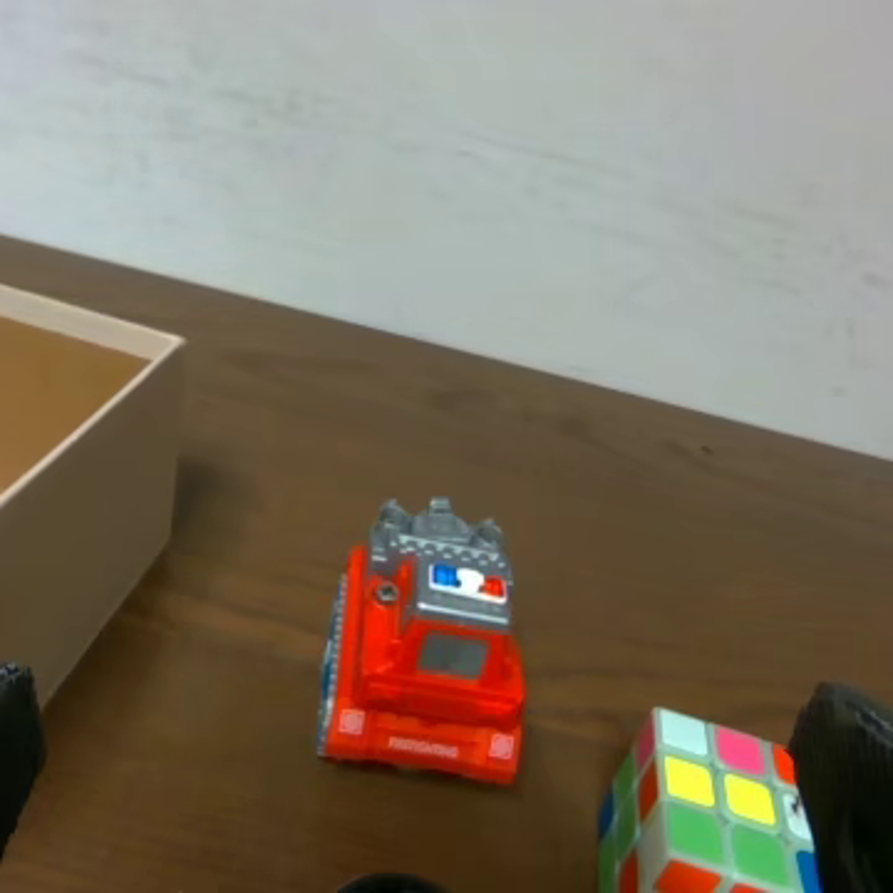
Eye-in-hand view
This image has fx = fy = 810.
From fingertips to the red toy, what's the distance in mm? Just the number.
178
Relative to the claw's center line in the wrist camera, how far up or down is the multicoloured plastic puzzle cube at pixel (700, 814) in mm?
119 down
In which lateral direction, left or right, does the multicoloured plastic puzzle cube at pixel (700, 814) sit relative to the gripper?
right
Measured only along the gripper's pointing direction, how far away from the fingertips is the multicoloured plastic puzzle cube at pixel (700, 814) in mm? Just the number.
91
